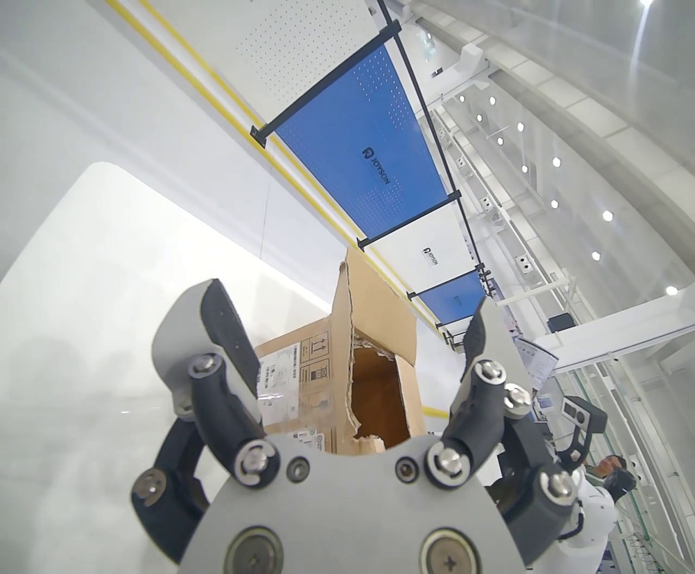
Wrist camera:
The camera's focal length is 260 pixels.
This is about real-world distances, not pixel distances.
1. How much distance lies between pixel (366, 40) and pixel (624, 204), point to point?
25.8 feet.
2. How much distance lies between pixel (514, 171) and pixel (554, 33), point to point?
12.5 feet.
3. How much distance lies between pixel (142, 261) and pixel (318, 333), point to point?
0.8 feet.
